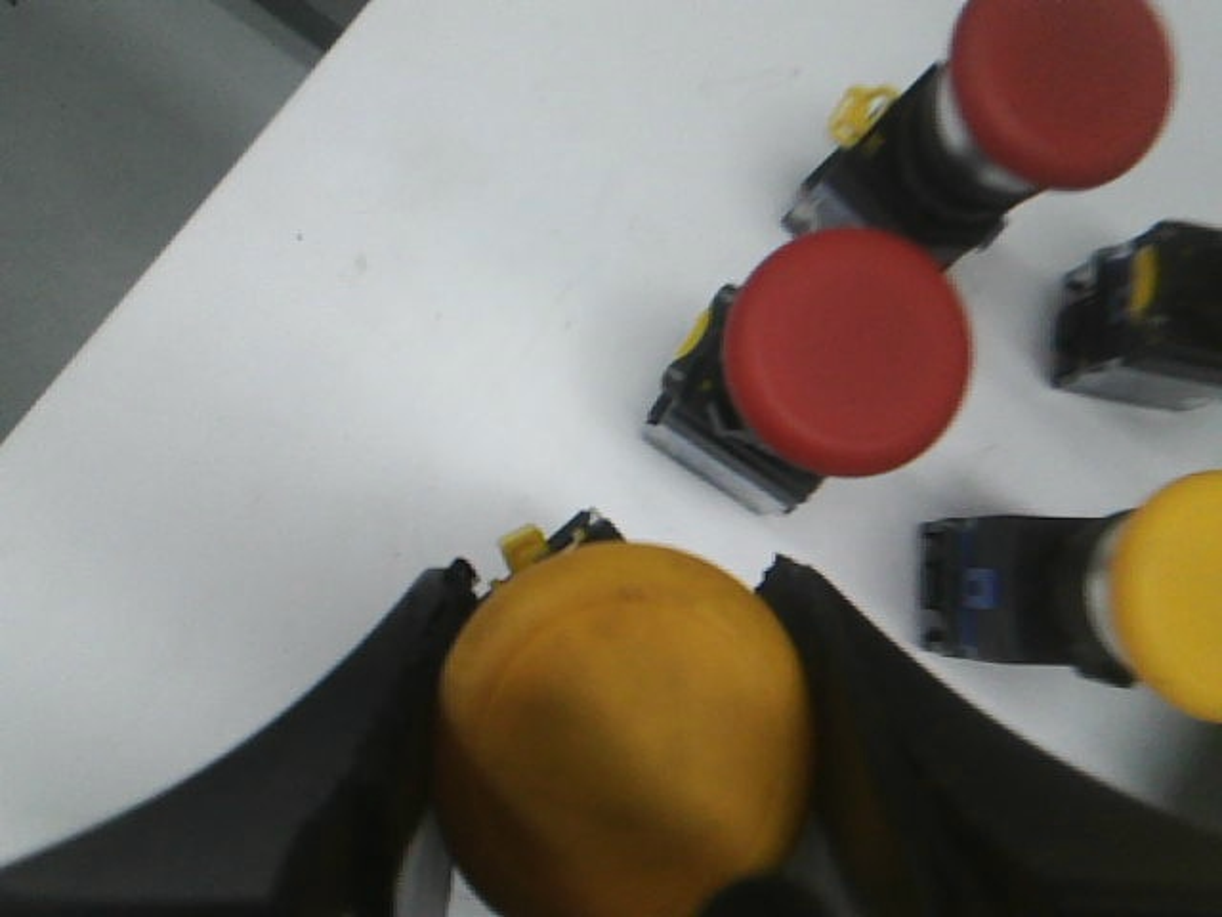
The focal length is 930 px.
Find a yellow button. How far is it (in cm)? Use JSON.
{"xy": [621, 734], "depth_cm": 9.1}
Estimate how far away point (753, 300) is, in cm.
14.1
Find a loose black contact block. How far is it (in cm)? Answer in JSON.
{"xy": [1137, 316], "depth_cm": 19.2}
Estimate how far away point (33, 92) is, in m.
1.001
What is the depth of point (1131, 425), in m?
0.225
